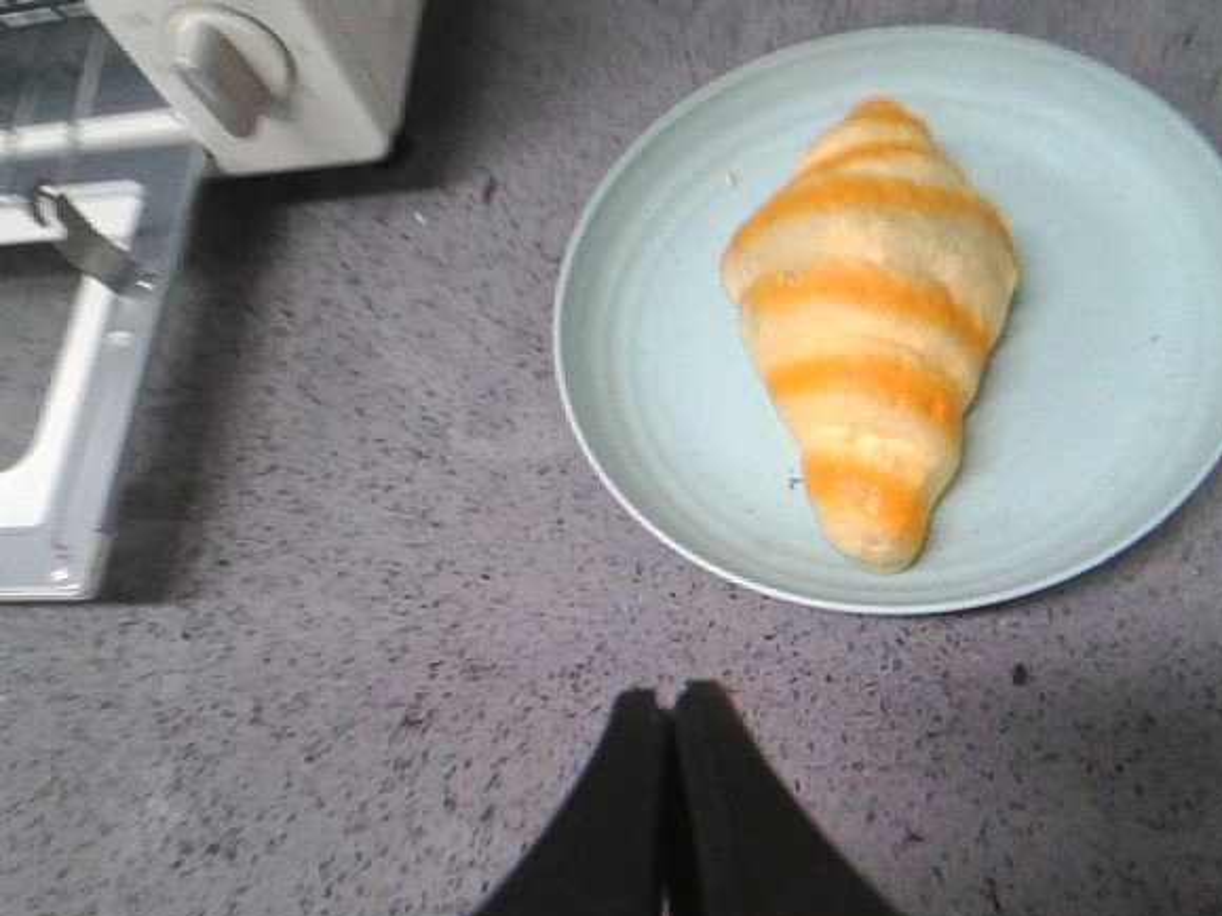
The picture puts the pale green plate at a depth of 28.4cm.
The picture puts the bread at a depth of 27.5cm.
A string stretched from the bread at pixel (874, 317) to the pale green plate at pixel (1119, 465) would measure 7.9cm.
